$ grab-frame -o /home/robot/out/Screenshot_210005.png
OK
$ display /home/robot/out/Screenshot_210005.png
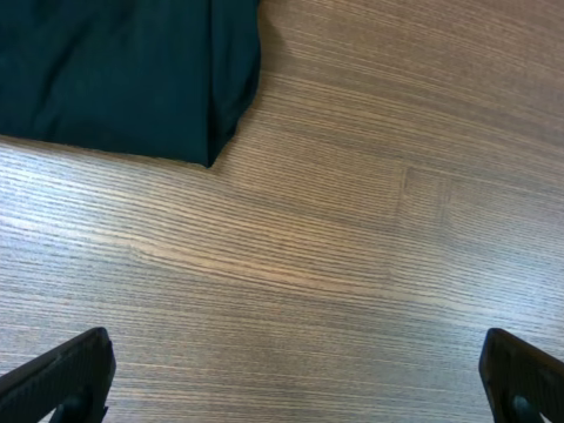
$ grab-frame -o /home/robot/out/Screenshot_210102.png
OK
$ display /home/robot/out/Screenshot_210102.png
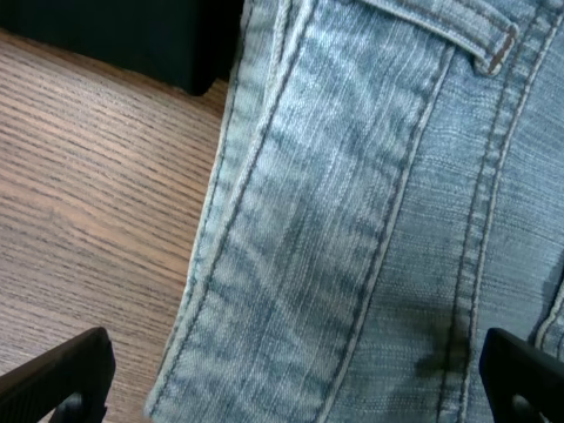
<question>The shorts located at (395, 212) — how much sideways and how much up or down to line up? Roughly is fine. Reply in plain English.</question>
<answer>Lining up the fingers on the shorts located at (395, 212) means moving them 0.03 metres to the right and 0.01 metres up.</answer>
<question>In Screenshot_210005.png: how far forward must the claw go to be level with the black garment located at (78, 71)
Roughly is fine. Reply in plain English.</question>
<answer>The approach depth from the fingertips to the black garment located at (78, 71) is about 0.13 metres.</answer>
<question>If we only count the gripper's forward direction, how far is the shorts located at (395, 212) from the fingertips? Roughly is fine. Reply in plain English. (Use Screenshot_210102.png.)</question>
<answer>The shorts located at (395, 212) lies ahead of the gripper tips, along the gripper axis, by 0.05 metres.</answer>
